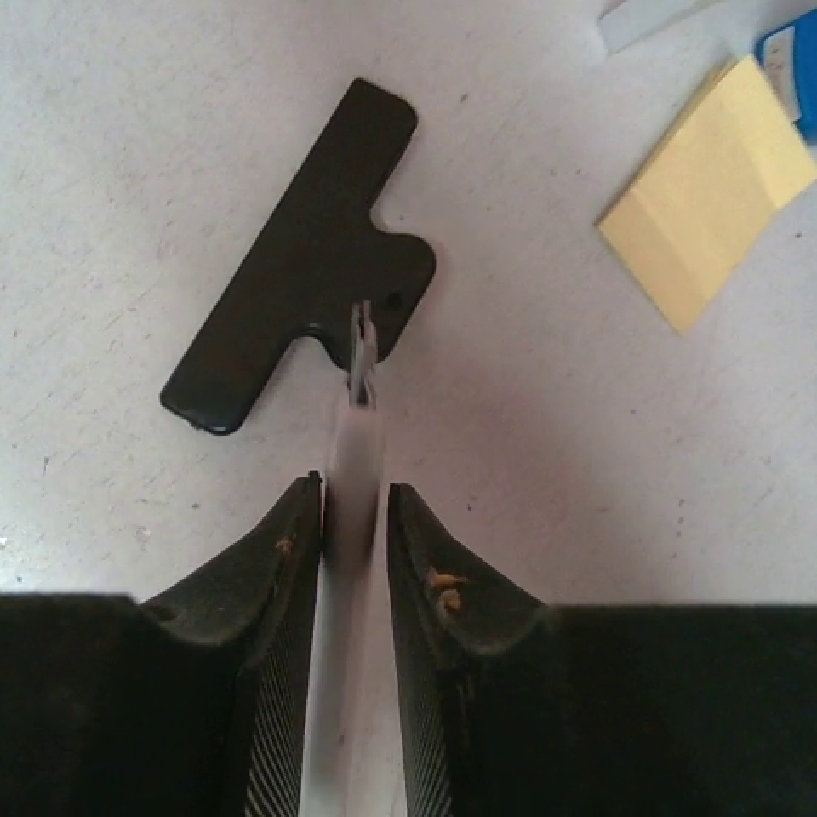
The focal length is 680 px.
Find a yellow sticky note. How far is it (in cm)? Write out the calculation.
Location: (732, 160)
Edges: (636, 278), (780, 107)
Apparent span = sqrt((780 - 636)^2 + (278 - 107)^2) = 224 px
Real span: about 7.5 cm
Distance from the camera = focal length * real span / apparent span = 680 * 7.5 / 224 = 22.8 cm
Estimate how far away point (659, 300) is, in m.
0.221
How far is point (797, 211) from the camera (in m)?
0.243
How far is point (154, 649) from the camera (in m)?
0.042
